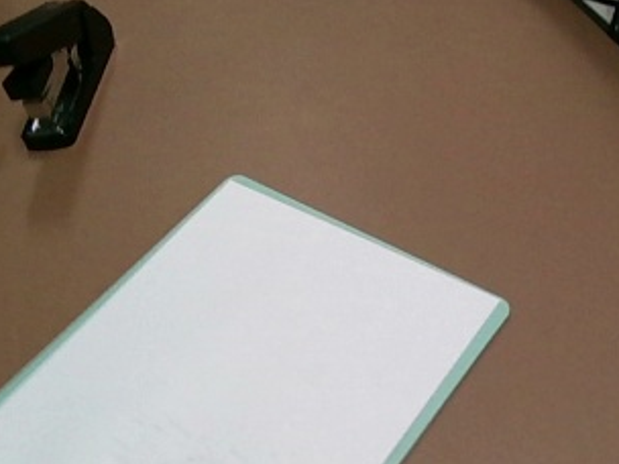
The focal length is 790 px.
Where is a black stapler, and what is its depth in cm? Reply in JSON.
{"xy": [55, 47], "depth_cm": 57.2}
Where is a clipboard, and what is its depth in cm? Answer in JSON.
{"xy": [218, 418], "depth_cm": 42.1}
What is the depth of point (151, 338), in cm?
46.0
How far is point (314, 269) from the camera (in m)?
0.477
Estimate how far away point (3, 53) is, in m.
0.524
